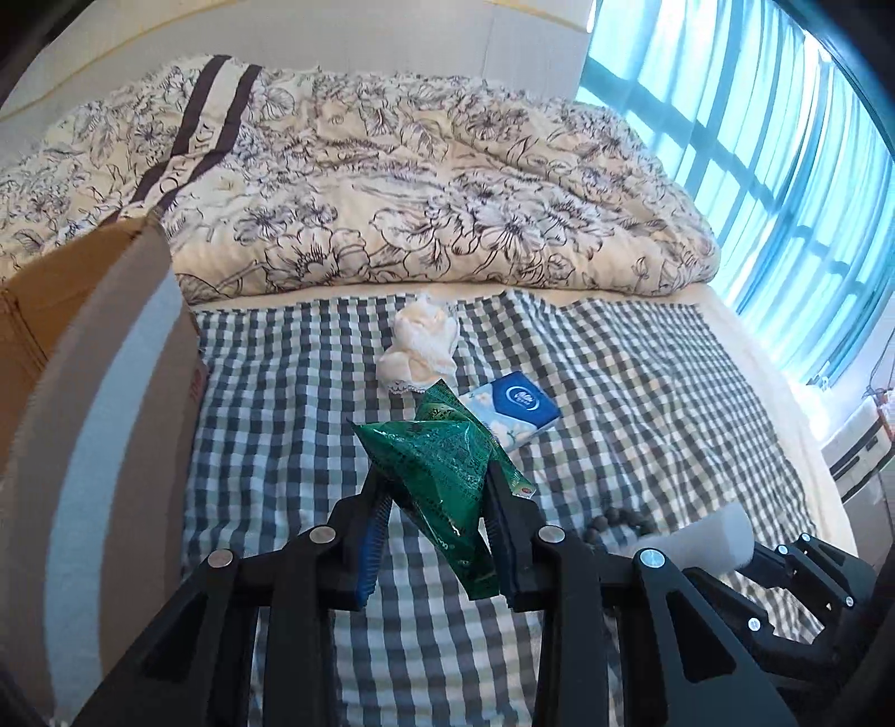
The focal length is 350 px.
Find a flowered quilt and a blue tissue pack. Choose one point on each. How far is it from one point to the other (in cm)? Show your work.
Flowered quilt: pixel (278, 180), depth ≈ 39.0 cm
Blue tissue pack: pixel (508, 405), depth ≈ 23.9 cm
Gap in the image plane ≈ 40.7 cm
Depth gap = 39.0 - 23.9 = 15.1 cm
Distance = √(gap in the image plane² + depth gap²) = √(40.7² + 15.1²) = 43.4 cm
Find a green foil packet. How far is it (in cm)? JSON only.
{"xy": [433, 458], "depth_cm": 10.6}
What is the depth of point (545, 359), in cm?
28.4
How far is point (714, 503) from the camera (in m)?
0.21
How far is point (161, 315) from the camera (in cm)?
15.6
